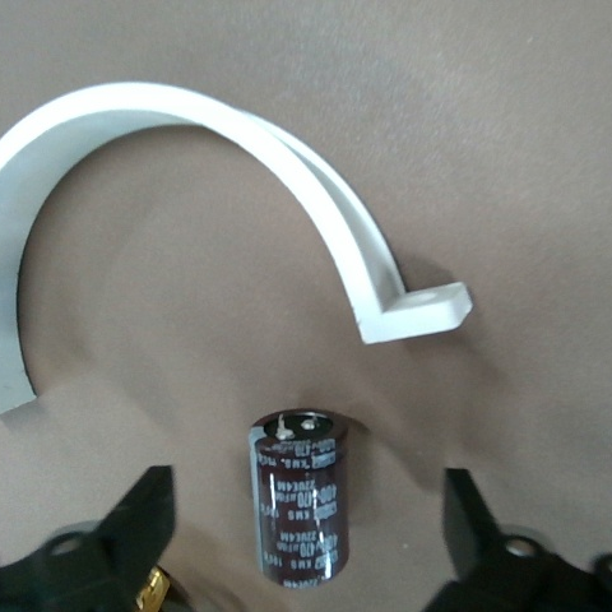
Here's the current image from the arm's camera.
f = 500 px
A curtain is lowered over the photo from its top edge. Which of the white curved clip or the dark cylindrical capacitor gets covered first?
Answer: The white curved clip
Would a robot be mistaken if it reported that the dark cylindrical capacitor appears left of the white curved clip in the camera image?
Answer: Yes
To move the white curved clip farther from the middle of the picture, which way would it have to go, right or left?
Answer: Left
